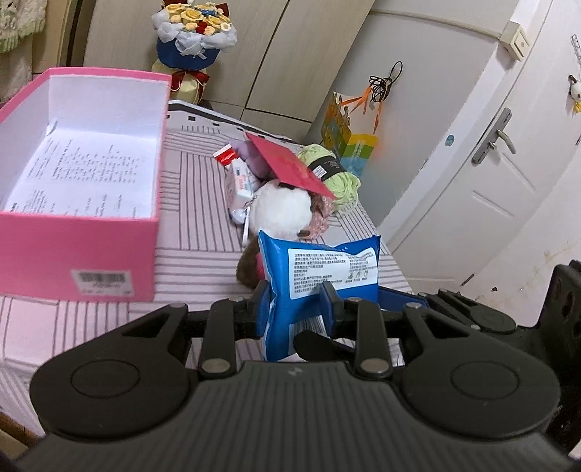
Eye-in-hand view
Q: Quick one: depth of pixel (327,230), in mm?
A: Roughly 408 mm from the viewpoint.
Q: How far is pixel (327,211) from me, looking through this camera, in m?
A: Approximately 0.39 m.
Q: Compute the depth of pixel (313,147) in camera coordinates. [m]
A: Approximately 0.44 m.
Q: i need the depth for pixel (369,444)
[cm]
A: 4 cm.
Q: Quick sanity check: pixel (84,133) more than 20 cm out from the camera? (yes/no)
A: Yes
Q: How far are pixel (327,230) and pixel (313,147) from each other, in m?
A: Close to 0.14 m.
